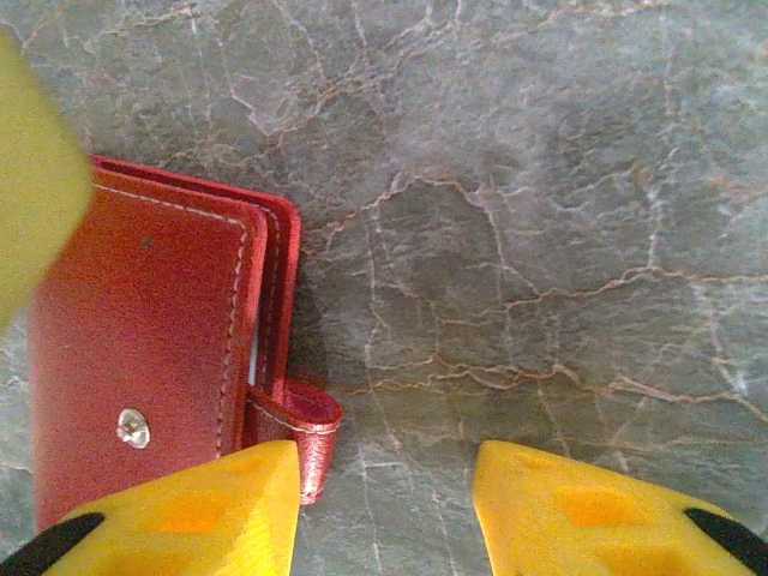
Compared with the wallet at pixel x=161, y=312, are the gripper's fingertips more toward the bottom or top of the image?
bottom
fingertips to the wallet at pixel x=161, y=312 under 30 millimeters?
no
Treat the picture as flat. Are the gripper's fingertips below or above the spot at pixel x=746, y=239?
below
